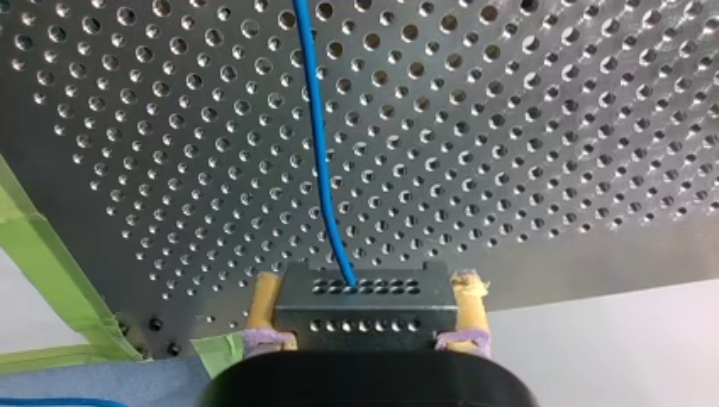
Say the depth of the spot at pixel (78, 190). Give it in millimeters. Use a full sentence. In this image, the depth of the spot at pixel (78, 190) is roughly 327 mm.
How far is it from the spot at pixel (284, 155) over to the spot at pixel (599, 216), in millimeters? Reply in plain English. Straight-line distance, the spot at pixel (284, 155) to the spot at pixel (599, 216): 207 mm.
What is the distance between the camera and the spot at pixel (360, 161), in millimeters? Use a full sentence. In this image, the depth of the spot at pixel (360, 161) is roughly 311 mm.
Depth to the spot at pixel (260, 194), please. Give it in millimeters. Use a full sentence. The image puts the spot at pixel (260, 194) at a depth of 326 mm.
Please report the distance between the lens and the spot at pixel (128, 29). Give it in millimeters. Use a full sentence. The distance from the camera to the spot at pixel (128, 29) is 266 mm.
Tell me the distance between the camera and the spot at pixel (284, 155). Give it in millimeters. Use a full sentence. The scene depth at the spot at pixel (284, 155) is 309 mm.
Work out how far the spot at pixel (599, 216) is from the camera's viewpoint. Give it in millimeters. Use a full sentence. The camera sees the spot at pixel (599, 216) at a depth of 335 mm.
